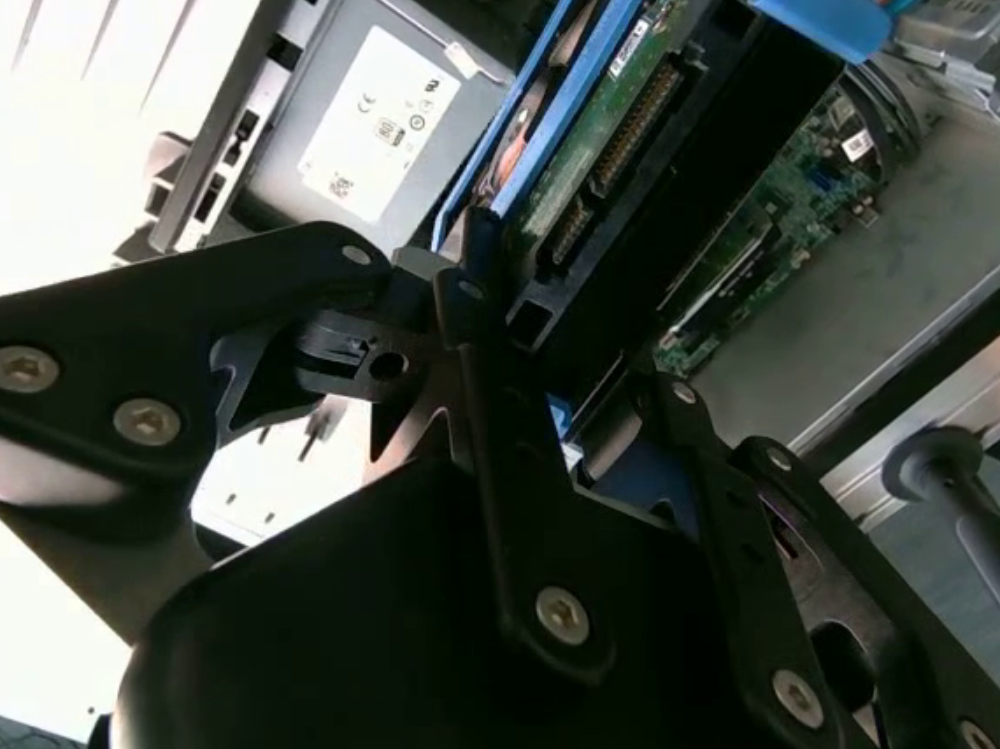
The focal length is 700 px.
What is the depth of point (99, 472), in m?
0.065
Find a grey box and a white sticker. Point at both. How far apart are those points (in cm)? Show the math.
Grey box: pixel (357, 158), depth ≈ 31.1 cm
White sticker: pixel (388, 106), depth ≈ 29.8 cm
Gap across the image ≈ 2.5 cm
Depth gap = 31.1 − 29.8 = 1.3 cm
Straight-line distance = √(gap across the image² + depth gap²) = √(2.5² + 1.3²) = 2.8 cm
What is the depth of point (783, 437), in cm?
39.0
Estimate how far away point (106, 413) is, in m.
0.069
